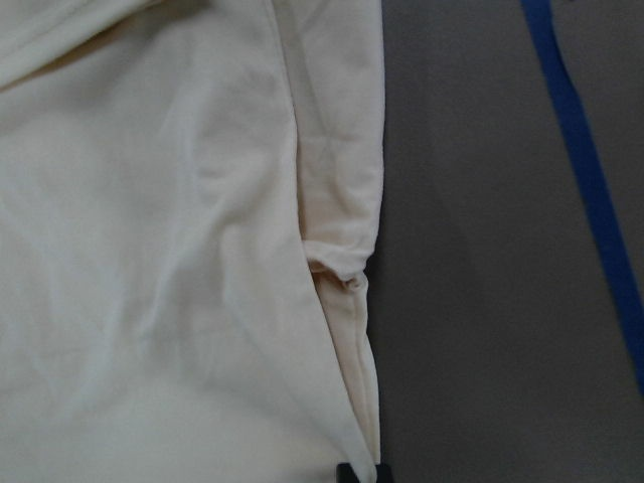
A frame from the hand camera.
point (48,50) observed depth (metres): 0.207
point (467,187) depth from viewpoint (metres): 0.187
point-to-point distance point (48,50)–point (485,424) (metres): 0.250
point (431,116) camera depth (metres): 0.187
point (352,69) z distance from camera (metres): 0.189
